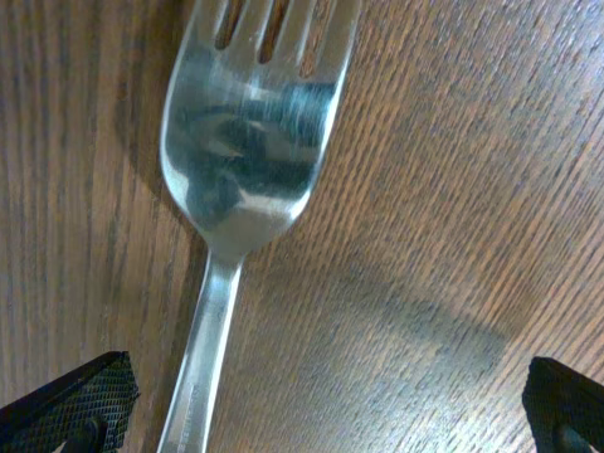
claw tip to the metal fork distance: 0.060 metres
